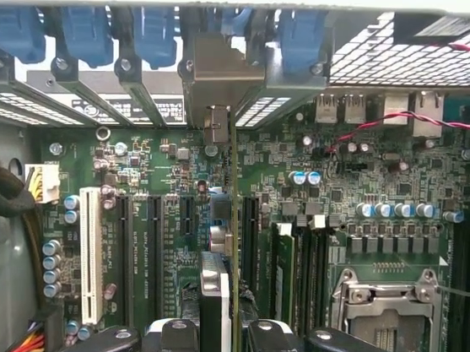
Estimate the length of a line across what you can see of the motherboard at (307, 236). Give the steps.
Physical span ≈ 27.4 cm
Endpoints: (44, 212), (453, 250)
Apparent span = sqrt((453 - 44)^2 + (250 - 212)^2) = 411 px
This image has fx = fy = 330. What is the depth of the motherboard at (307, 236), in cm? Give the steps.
Distance = focal length * physical span / apparent span = 330 * 27.4 / 411 = 22.0 cm
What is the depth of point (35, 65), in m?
0.105
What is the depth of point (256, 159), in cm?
21.7
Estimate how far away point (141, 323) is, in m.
0.221
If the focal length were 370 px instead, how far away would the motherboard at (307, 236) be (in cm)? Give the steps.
Distance = focal length * physical span / apparent span = 370 * 27.4 / 411 = 24.7 cm
